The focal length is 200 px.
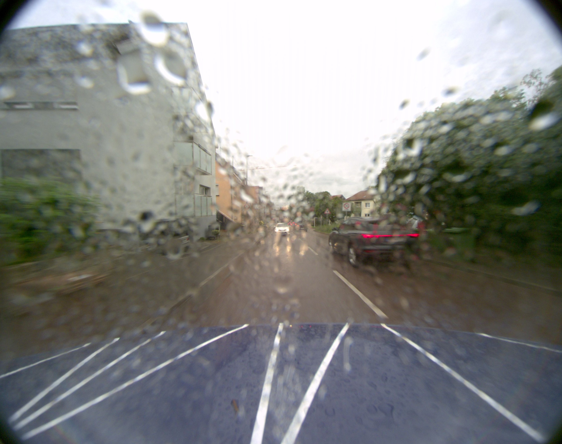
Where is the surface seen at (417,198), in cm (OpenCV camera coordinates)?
(599, -114, 876)

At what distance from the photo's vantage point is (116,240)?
7497mm

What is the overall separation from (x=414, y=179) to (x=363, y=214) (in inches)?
1887

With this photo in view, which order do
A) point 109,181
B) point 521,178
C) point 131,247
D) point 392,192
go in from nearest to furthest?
point 521,178 < point 109,181 < point 131,247 < point 392,192

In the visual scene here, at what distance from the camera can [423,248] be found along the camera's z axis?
468 cm

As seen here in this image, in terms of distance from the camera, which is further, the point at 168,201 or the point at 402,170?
the point at 168,201

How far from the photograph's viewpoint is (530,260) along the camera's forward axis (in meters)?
7.78

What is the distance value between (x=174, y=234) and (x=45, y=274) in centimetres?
959

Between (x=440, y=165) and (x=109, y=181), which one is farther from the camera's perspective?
(x=109, y=181)

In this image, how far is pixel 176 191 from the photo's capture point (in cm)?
1143

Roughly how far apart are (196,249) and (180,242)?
6.18ft

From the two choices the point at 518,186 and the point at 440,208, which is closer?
the point at 518,186

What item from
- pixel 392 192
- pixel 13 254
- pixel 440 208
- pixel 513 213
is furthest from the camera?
pixel 513 213

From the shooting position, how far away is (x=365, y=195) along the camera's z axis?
53888mm

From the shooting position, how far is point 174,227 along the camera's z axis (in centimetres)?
1328

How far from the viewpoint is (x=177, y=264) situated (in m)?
7.30

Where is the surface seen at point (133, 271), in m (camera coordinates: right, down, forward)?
(-4.59, 1.46, 6.08)

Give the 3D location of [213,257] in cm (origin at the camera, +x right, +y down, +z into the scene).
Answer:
(-314, 154, 902)

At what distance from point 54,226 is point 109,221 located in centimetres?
441

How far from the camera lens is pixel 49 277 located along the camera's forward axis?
327cm

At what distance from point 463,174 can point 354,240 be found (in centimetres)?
419

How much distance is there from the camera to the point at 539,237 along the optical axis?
8.22 metres

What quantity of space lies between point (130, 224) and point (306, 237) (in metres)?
14.6
